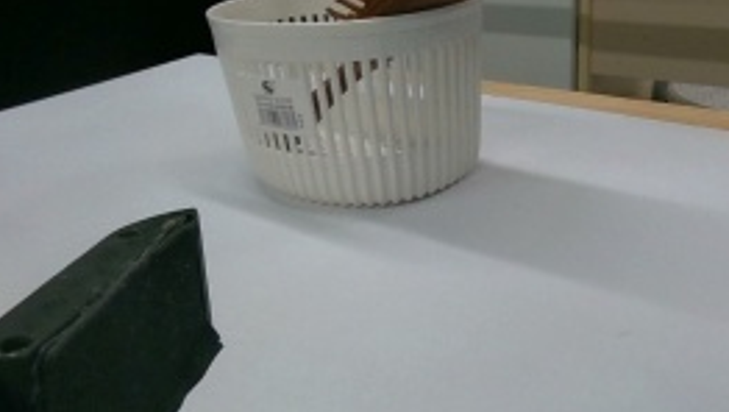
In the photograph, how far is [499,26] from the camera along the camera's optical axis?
1.54 meters

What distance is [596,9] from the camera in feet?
4.53

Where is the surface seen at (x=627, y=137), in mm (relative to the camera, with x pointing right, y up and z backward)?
(168, 43, -370)

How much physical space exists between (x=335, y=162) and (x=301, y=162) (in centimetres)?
2.1

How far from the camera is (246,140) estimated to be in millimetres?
357

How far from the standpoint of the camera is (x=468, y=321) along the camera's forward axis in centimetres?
23.4

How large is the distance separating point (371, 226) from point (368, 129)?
0.05 metres

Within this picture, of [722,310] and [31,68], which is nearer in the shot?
[722,310]

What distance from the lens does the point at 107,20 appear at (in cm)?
147.7

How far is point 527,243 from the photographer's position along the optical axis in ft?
0.91

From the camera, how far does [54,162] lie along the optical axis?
45.4cm

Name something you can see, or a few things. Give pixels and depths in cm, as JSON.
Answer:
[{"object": "small label", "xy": [279, 109], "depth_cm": 31.5}, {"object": "white basket", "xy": [379, 123], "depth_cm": 30.4}]

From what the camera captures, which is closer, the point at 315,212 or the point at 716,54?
the point at 315,212

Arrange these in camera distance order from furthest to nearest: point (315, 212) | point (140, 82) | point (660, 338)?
point (140, 82), point (315, 212), point (660, 338)

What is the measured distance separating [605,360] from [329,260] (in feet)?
0.44

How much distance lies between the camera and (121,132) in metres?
0.50

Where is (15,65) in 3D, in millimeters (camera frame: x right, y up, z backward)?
(-744, 303, -1376)

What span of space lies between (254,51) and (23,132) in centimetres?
32.1
